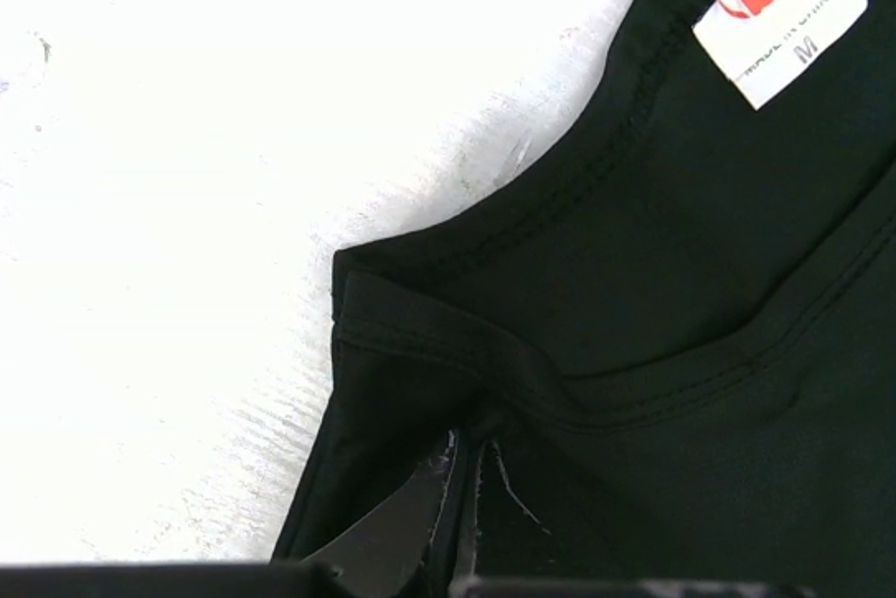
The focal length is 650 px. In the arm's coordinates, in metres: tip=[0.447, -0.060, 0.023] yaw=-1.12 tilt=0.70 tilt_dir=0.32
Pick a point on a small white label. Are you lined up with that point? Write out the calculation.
Small white label: at (769, 23)
Going straight down, the gripper lands at: (467, 447)
Gap right in the image ≈ 0.061 m
Gap up in the image ≈ 0.091 m
Image right, in the arm's axes = (cos(yaw), sin(yaw)) = (cos(-1.12), sin(-1.12)) = (0.436, -0.900)
Image up, in the arm's axes = (-sin(yaw), cos(yaw)) = (0.900, 0.436)
Move = gap right × image right + gap up × image up = 0.061 × (0.436, -0.900) + 0.091 × (0.900, 0.436) = (0.108, -0.015) m
Goal = tip + move = (0.447, -0.060) + (0.108, -0.015) = (0.555, -0.075) m
Length of the move = √(0.108² + (-0.015)²) = 0.109 m
Lined up (within 0.02 m)? 0.109 ≥ 0.02, so no
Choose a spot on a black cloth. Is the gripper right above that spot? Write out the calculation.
Black cloth: at (726, 329)
Going straight down, the gripper lands at: (467, 447)
Gap right in the image ≈ 0.058 m
Gap up in the image ≈ 0.028 m
Image right, in the arm's axes = (cos(yaw), sin(yaw)) = (cos(-1.12), sin(-1.12)) = (0.436, -0.900)
Image up, in the arm's axes = (-sin(yaw), cos(yaw)) = (0.900, 0.436)
Move = gap right × image right + gap up × image up = 0.058 × (0.436, -0.900) + 0.028 × (0.900, 0.436) = (0.050, -0.040) m
Goal = tip + move = (0.447, -0.060) + (0.050, -0.040) = (0.497, -0.100) m
Length of the move = √(0.050² + (-0.040)²) = 0.064 m
Lined up (within 0.02 m)? 0.064 ≥ 0.02, so no
